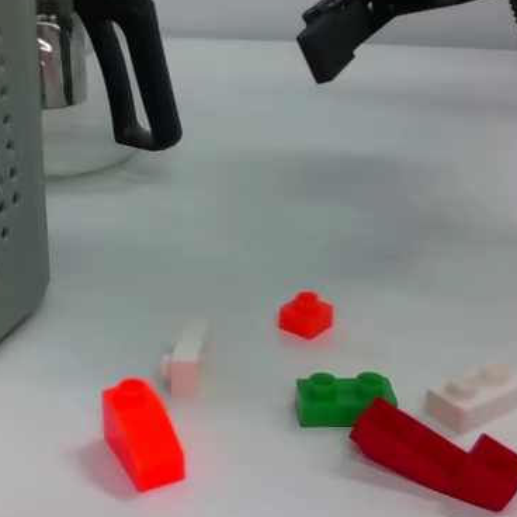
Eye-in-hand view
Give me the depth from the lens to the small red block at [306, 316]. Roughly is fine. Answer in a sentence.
The small red block at [306, 316] lies at roughly 34 centimetres from the camera.

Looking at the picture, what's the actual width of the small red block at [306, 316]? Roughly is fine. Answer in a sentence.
For the small red block at [306, 316], the width is 2 centimetres.

